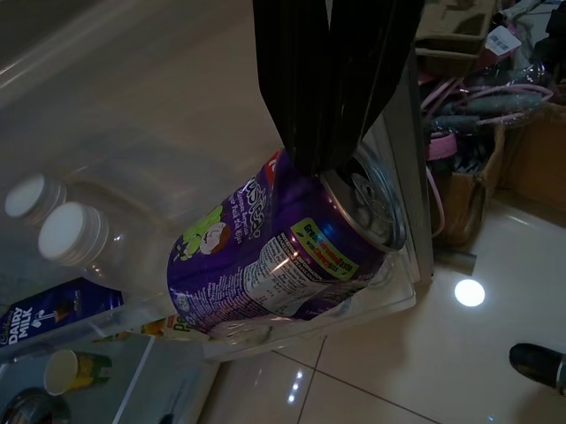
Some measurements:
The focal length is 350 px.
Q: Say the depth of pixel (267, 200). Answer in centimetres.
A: 12.7 centimetres.
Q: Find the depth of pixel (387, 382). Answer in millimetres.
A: That's 711 millimetres.
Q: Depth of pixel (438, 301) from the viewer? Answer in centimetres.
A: The camera is 73.1 centimetres from pixel (438, 301).
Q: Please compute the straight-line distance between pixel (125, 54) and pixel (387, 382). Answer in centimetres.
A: That's roughly 74.4 centimetres.
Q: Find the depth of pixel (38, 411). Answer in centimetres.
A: 58.6 centimetres or so.
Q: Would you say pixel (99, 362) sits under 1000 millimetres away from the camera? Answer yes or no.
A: Yes
